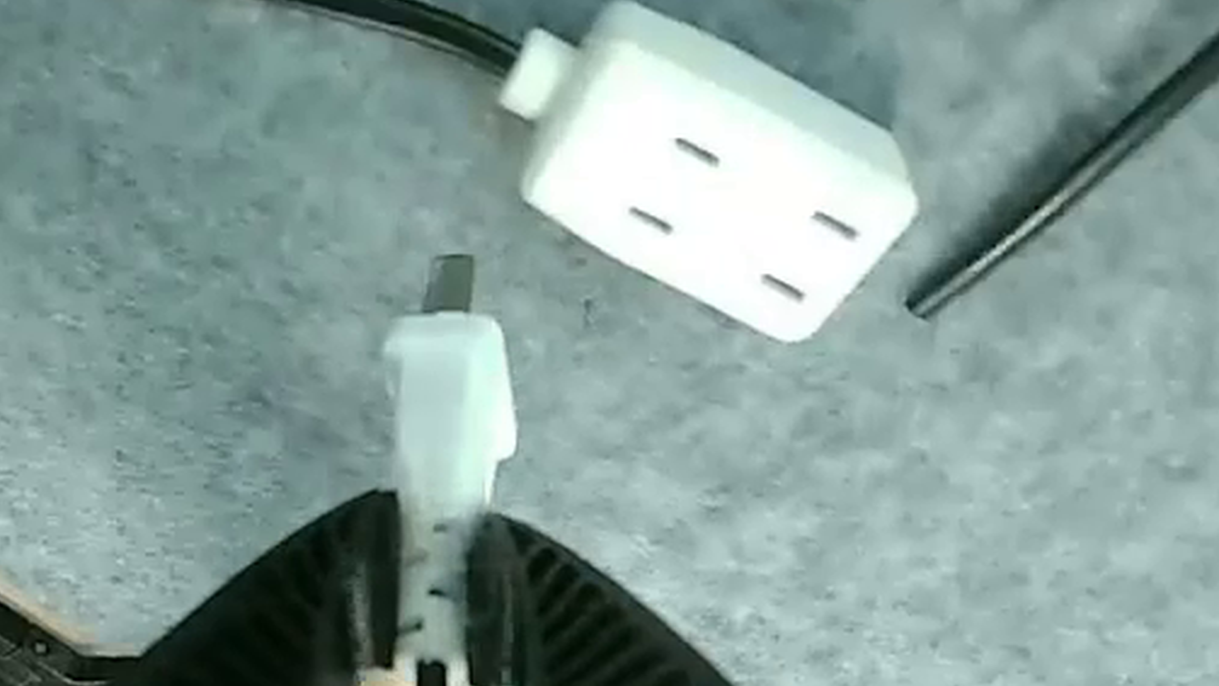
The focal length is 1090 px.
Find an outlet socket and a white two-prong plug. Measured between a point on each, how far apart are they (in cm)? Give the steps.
Outlet socket: at (713, 197), depth ≈ 14.6 cm
White two-prong plug: at (447, 401), depth ≈ 13.1 cm
Difference in the image plane ≈ 4.4 cm
Depth difference = 14.6 - 13.1 = 1.5 cm
Total distance = sqrt(difference in the image plane^2 + depth difference^2) = sqrt(4.4^2 + 1.5^2) = 4.6 cm
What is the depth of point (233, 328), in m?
0.188
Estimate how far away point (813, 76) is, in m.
0.155
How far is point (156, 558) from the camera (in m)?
0.224
